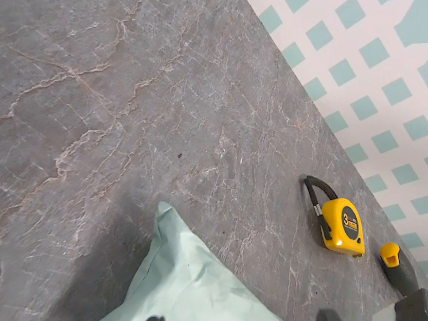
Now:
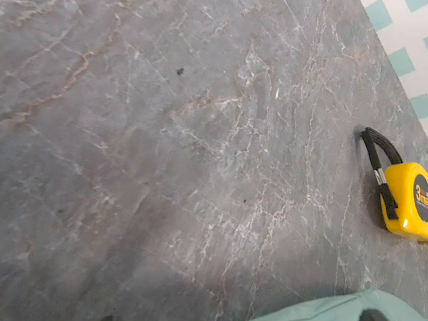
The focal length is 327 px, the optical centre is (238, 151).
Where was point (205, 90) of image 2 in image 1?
[195, 165]
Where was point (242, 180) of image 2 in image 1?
[221, 219]
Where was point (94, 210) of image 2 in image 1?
[140, 241]
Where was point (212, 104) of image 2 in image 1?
[200, 173]
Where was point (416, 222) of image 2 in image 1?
[346, 240]
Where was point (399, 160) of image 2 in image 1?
[335, 196]
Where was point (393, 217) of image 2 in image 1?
[329, 238]
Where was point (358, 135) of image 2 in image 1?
[302, 181]
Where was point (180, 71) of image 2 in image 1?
[180, 155]
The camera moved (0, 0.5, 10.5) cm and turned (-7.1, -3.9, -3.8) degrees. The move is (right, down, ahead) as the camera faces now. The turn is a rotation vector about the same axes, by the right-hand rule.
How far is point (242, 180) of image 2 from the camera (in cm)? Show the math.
Match in image 1: (221, 219)
Lens distortion: small
With the camera's turn undone = (221, 219) rotated by (7.1, 3.9, 3.8) degrees = (240, 177)
Disparity in y = 177 - 180 = -3 px, too small to triangulate
Depth by eye: about 17.1 cm
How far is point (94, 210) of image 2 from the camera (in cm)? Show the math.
Match in image 1: (140, 241)
Lens distortion: small, but non-square pixels can throw off triangulation
Depth by eye: about 12.0 cm
